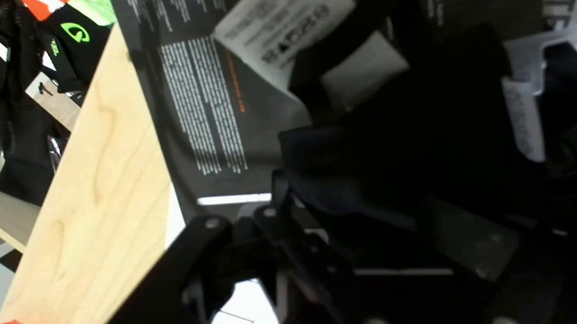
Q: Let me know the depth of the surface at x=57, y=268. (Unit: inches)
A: 8.9 in
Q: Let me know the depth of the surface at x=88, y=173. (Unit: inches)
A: 7.7 in
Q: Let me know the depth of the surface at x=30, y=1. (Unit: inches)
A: 15.1 in
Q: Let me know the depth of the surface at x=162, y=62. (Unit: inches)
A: 6.0 in
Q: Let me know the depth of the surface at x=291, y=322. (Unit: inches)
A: 3.2 in
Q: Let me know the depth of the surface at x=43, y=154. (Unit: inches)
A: 16.9 in
